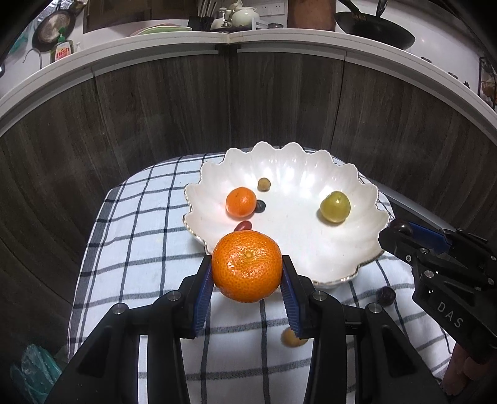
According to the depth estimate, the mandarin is 95mm from the camera.
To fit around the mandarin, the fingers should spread 39mm.
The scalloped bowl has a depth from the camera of 218mm.
